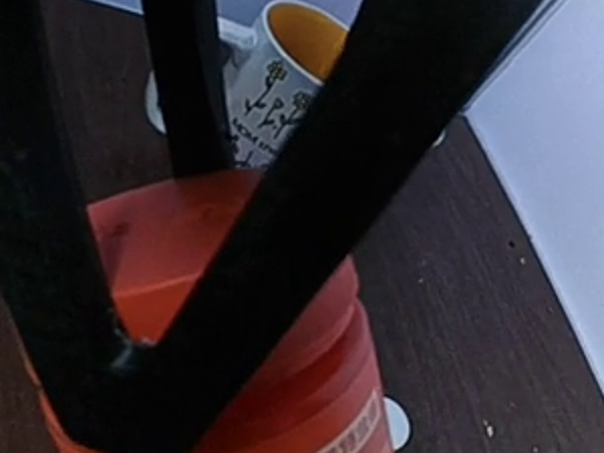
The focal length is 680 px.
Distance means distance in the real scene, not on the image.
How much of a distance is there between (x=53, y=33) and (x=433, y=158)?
1.215 ft

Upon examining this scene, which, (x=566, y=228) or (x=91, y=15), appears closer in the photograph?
(x=91, y=15)

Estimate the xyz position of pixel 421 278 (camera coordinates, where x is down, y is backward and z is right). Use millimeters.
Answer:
(41, -523, 92)

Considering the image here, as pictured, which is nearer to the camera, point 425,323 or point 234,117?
point 234,117

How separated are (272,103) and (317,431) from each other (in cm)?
31.6

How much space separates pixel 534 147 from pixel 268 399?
0.681 m

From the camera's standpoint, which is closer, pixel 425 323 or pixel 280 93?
pixel 280 93

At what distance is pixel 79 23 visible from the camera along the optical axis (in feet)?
1.578

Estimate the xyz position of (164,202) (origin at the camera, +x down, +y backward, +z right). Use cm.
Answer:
(-0.3, -9.1, -1.9)

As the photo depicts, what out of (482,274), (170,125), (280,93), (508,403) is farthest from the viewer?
(482,274)

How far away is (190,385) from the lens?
69 mm

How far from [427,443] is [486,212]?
0.288 metres

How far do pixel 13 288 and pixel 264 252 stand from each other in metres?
0.028

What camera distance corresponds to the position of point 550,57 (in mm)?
703

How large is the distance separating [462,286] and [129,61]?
0.316 meters

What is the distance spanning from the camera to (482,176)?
0.683 m

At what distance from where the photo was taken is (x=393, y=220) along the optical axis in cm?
54.9

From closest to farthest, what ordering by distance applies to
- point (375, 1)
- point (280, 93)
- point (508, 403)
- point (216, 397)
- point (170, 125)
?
point (375, 1) → point (216, 397) → point (170, 125) → point (280, 93) → point (508, 403)

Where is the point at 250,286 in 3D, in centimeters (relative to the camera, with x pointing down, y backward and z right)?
(0.5, -6.1, -0.5)

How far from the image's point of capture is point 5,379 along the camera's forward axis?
29.6 centimetres

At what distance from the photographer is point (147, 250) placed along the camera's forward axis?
81mm

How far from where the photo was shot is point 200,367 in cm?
6.8

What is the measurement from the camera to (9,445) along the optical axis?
0.915 ft
